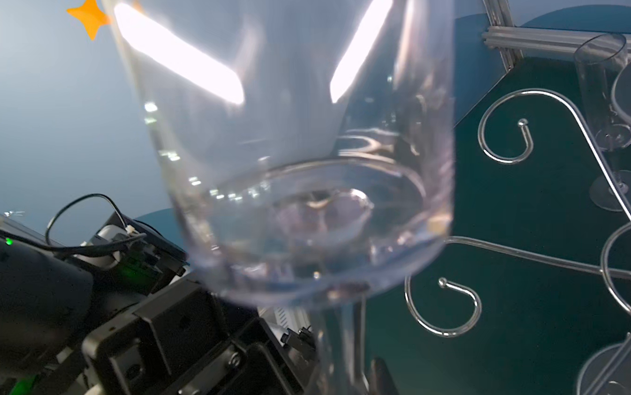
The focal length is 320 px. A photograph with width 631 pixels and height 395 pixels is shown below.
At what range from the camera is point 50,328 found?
17.8cm

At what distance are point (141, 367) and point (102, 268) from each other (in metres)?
0.092

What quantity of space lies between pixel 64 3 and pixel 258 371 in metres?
0.626

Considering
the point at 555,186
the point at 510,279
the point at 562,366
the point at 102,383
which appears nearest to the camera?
the point at 102,383

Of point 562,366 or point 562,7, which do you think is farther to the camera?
point 562,7

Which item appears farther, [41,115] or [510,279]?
[41,115]

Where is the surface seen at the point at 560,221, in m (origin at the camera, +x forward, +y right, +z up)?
(0.476, 0.396, -0.036)

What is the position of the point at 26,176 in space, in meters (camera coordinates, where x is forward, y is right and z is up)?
(0.613, -0.511, 0.034)

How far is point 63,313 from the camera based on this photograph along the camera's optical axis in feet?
0.590

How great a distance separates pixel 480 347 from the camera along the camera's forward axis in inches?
18.01

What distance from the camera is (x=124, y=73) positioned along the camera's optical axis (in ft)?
1.910

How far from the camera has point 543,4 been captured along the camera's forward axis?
2.009ft

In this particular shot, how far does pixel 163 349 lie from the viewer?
148 millimetres

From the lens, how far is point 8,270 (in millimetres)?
164

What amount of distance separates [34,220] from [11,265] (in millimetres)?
617

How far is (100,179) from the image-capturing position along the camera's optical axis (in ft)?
2.126

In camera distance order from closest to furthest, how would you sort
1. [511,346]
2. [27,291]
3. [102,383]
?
1. [102,383]
2. [27,291]
3. [511,346]

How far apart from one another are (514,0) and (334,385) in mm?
866

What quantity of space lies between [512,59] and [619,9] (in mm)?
254

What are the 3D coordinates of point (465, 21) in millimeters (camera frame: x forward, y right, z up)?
(716, 356, 389)

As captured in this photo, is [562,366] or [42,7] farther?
[42,7]

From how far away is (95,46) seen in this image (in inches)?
21.89

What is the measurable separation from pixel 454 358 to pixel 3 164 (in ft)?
2.663
